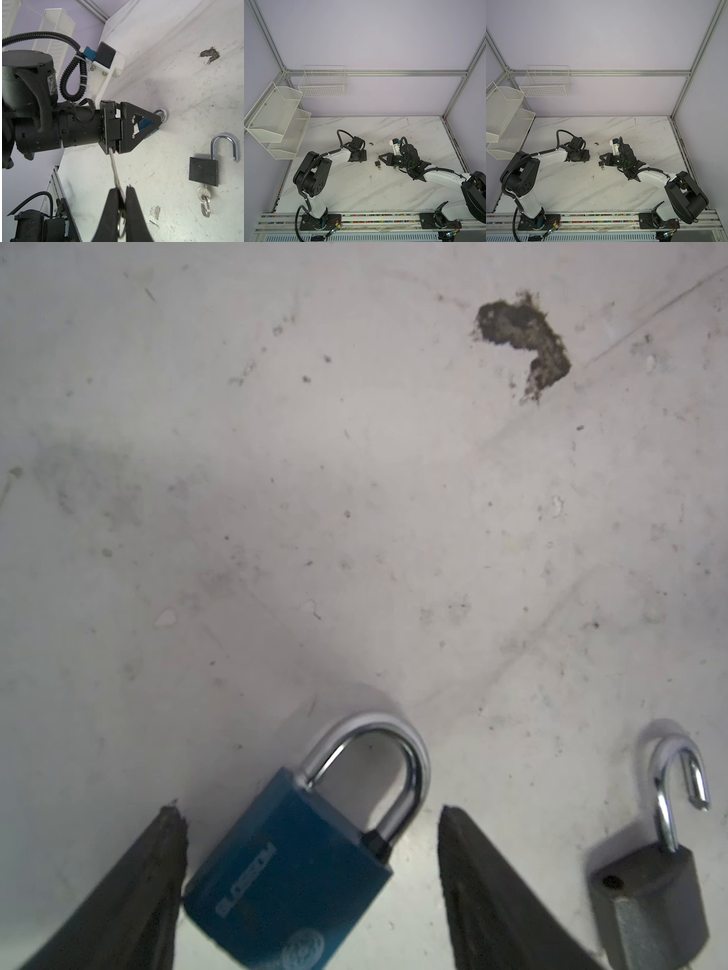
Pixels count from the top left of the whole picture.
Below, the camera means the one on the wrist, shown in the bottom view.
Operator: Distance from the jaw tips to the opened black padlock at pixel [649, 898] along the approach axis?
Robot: Approximately 0.4 inches.
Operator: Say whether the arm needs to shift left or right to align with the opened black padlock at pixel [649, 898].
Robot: It's right for the opened black padlock at pixel [649, 898].
